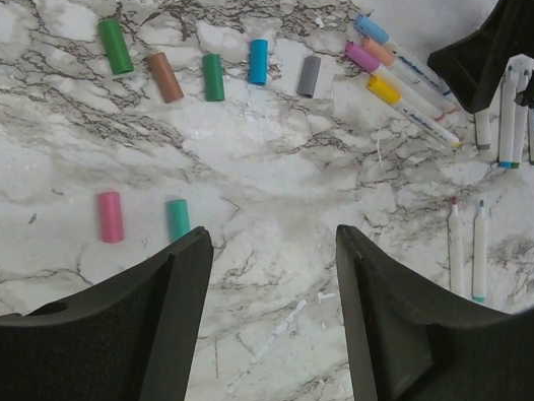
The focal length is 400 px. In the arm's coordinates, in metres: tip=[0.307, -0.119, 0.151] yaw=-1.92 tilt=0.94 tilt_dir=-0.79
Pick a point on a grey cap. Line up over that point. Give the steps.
Grey cap: pixel (312, 63)
Spot straight below the gripper: (179, 203)
Offset right in the picture ≈ 0.101 m
Offset up in the picture ≈ 0.102 m
Picture right, in the arm's axes = (cos(yaw), sin(yaw)) = (cos(-1.92), sin(-1.92)) = (-0.342, -0.940)
Picture up, in the arm's axes = (-sin(yaw), cos(yaw)) = (0.940, -0.342)
Move = offset right × picture right + offset up × picture up = 0.101 × (-0.342, -0.940) + 0.102 × (0.940, -0.342) = (0.061, -0.130) m
Target = tip + move = (0.307, -0.119) + (0.061, -0.130) = (0.368, -0.249) m
Length of the move = √(0.061² + (-0.130)²) = 0.144 m
Already lined up (within 0.02 m)? 0.144 ≥ 0.02, so no
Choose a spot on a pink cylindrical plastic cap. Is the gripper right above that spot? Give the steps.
Pink cylindrical plastic cap: pixel (109, 199)
Spot straight below the gripper: (179, 203)
Offset right in the picture ≈ -0.043 m
Offset up in the picture ≈ 0.005 m
Picture right, in the arm's axes = (cos(yaw), sin(yaw)) = (cos(-1.92), sin(-1.92)) = (-0.342, -0.940)
Picture up, in the arm's axes = (-sin(yaw), cos(yaw)) = (0.940, -0.342)
Move = offset right × picture right + offset up × picture up = -0.043 × (-0.342, -0.940) + 0.005 × (0.940, -0.342) = (0.019, 0.039) m
Target = tip + move = (0.307, -0.119) + (0.019, 0.039) = (0.326, -0.080) m
Length of the move = √(0.019² + 0.039²) = 0.043 m
Lined up (within 0.02 m)? 0.043 ≥ 0.02, so no
